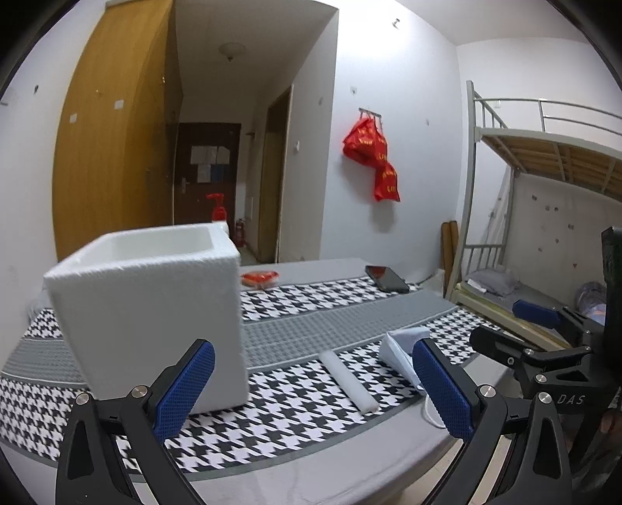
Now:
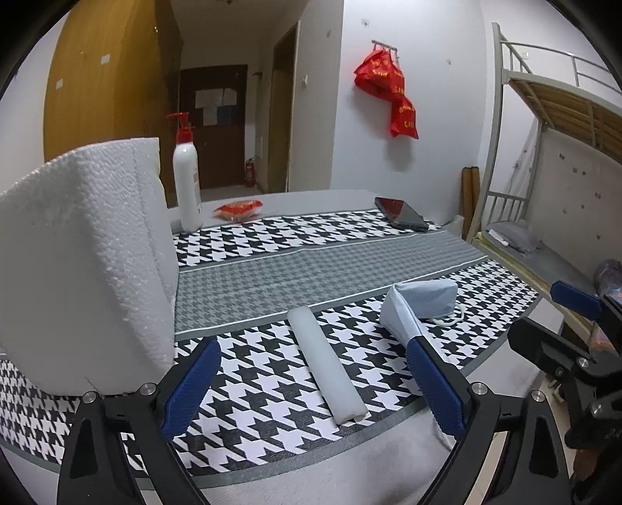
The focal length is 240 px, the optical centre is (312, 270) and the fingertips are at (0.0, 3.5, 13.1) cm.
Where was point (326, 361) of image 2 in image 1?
[349, 381]
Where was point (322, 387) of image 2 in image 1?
[350, 396]
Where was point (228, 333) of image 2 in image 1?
[279, 369]
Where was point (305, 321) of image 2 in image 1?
[331, 359]
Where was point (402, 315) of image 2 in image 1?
[395, 350]
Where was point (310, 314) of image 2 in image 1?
[334, 355]
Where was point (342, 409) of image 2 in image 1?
[364, 406]
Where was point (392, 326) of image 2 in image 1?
[387, 358]
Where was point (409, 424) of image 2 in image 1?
[405, 412]
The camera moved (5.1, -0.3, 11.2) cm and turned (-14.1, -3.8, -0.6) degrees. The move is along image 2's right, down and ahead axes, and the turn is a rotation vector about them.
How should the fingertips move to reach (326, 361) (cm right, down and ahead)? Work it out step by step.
Match in image 1: (349, 381)
Lens distortion: too large to triangulate
Depth ≈ 16.6 cm
Right of the camera ≈ 1.0 cm
Down from the camera ≈ 6.6 cm
Offset = (right, down, depth) − fingertips = (1.0, 6.6, 16.6) − (0.0, 3.5, 13.1) = (1.0, 3.1, 3.5) cm
Between the fingers? no
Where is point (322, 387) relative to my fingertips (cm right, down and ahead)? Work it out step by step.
Match in image 1: (350, 396)
Lens distortion: too large to triangulate
Depth ≈ 15.1 cm
Right of the camera ≈ 0.7 cm
Down from the camera ≈ 8.1 cm
Offset = (right, down, depth) − fingertips = (0.7, 8.1, 15.1) − (0.0, 3.5, 13.1) = (0.7, 4.6, 2.0) cm
Between the fingers? no
